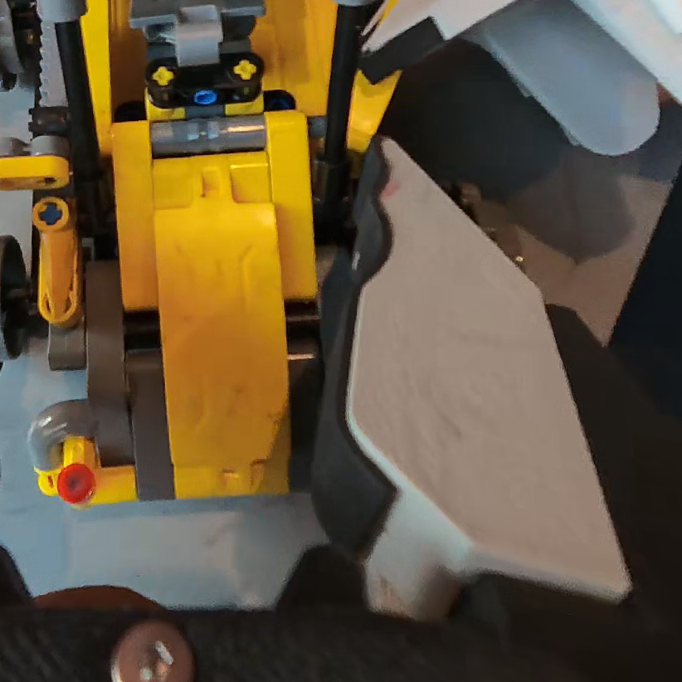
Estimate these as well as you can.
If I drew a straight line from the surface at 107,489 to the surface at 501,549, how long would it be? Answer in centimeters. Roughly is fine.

9

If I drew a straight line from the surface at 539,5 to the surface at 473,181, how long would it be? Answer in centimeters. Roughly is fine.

5

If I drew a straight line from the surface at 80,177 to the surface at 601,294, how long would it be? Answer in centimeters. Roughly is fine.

14

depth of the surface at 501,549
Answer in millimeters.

73

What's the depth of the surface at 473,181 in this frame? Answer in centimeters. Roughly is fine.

20

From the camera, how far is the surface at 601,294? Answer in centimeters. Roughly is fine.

20

